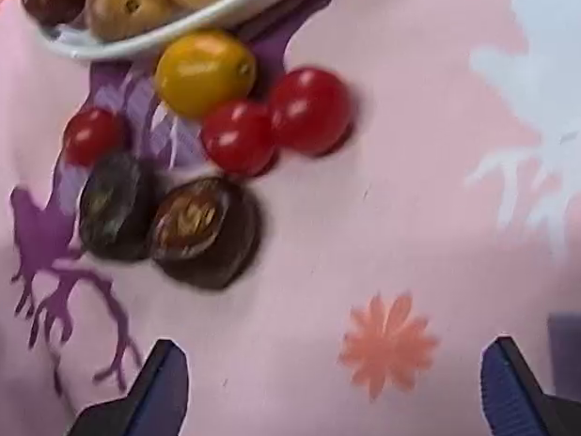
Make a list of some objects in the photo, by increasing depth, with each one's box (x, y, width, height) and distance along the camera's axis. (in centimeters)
- dark brown fruit: [149, 176, 112, 114]; 19.8 cm
- red cherry tomato: [268, 67, 85, 89]; 19.9 cm
- red cherry tomato: [200, 100, 76, 78]; 20.7 cm
- dark brown fruit: [78, 151, 79, 110]; 21.5 cm
- yellow tomato: [154, 31, 104, 89]; 21.5 cm
- red cherry tomato: [63, 107, 65, 60]; 24.2 cm

